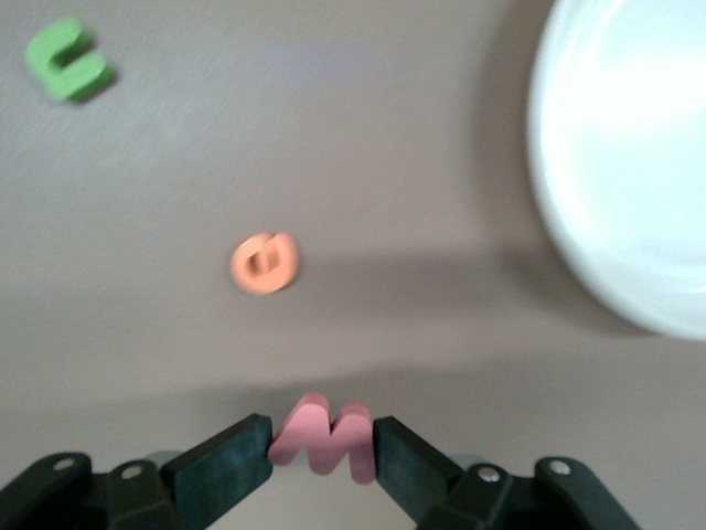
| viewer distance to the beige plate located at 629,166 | 19.2 cm |
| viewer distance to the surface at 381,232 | 19.3 cm |
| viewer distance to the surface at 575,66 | 17.8 cm |
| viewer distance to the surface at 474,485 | 10.3 cm |
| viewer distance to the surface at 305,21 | 17.6 cm |
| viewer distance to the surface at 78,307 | 18.8 cm |
